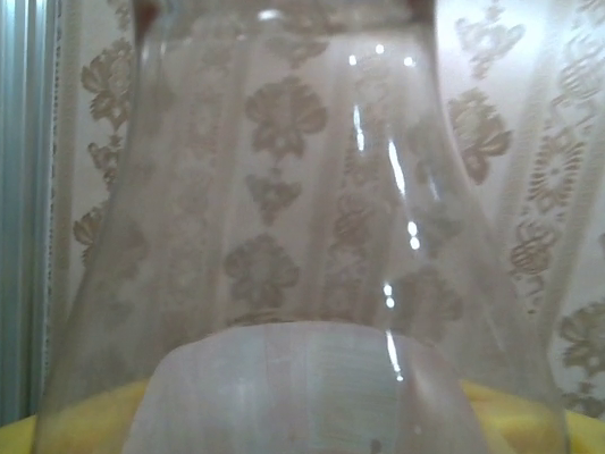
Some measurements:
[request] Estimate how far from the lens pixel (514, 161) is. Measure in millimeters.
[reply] Pixel (514, 161) sits about 338 millimeters away.
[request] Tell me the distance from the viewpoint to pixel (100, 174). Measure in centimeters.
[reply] 38.3 centimeters, roughly.
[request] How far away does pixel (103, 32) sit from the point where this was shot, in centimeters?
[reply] Roughly 36.0 centimeters.
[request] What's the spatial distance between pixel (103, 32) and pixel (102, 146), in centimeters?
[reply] Best guess: 9.3 centimeters.
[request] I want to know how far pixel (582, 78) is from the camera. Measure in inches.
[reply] The depth is 12.7 inches.
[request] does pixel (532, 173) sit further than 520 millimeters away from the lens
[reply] No.
